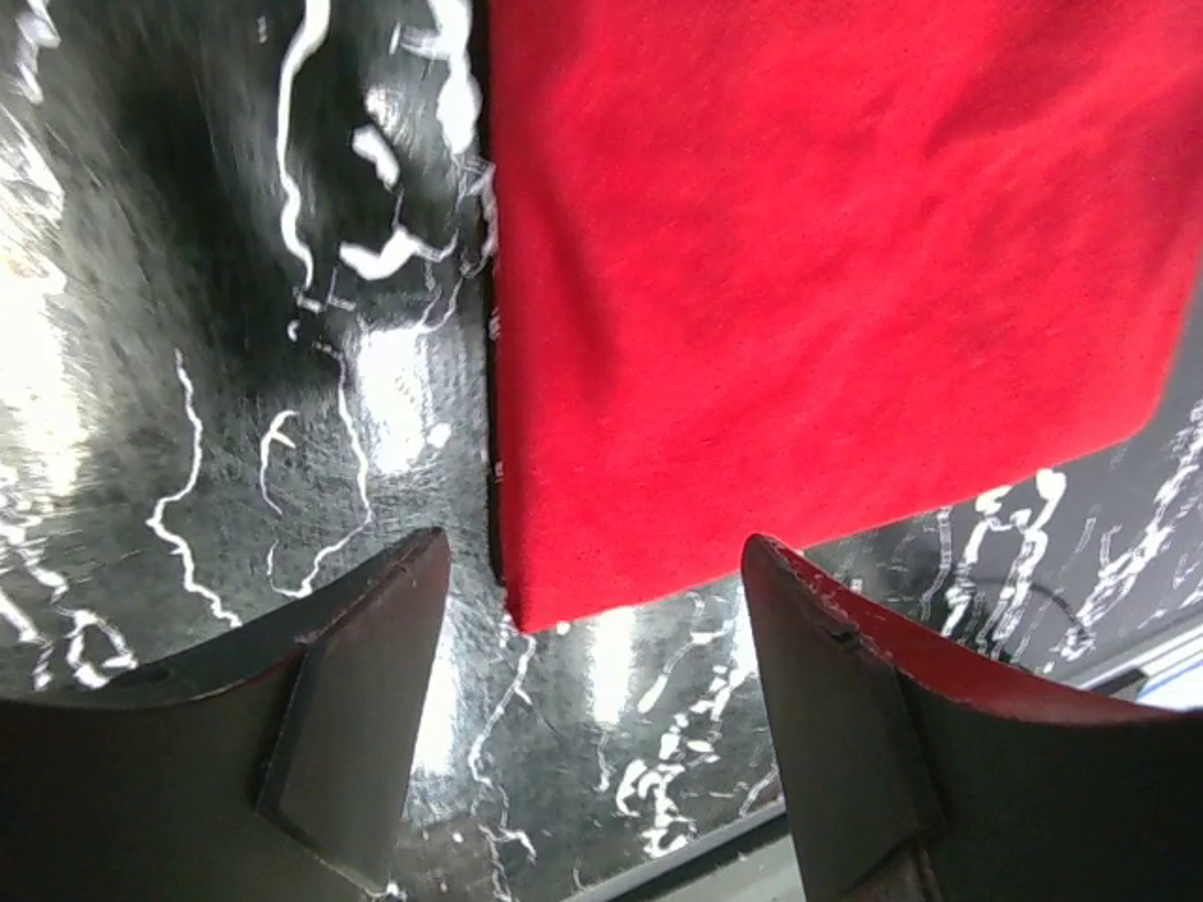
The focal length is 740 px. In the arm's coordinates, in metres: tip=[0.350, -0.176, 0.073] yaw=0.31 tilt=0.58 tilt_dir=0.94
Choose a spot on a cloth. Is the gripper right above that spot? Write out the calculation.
Cloth: pixel (850, 262)
Going straight down, the gripper lands at: (507, 447)
Error right in the image ≈ 0.102 m
Error up in the image ≈ 0.037 m
Image right, in the arm's axes = (cos(yaw), sin(yaw)) = (cos(0.31), sin(0.31)) = (0.952, 0.305)
Image up, in the arm's axes = (-sin(yaw), cos(yaw)) = (-0.305, 0.952)
Move = error right × image right + error up × image up = 0.102 × (0.952, 0.305) + 0.037 × (-0.305, 0.952) = (0.086, 0.066) m
Target = tip + move = (0.350, -0.176) + (0.086, 0.066) = (0.436, -0.110) m
Length of the move = √(0.086² + 0.066²) = 0.108 m
Lined up (within 0.02 m)? 0.108 ≥ 0.02, so no
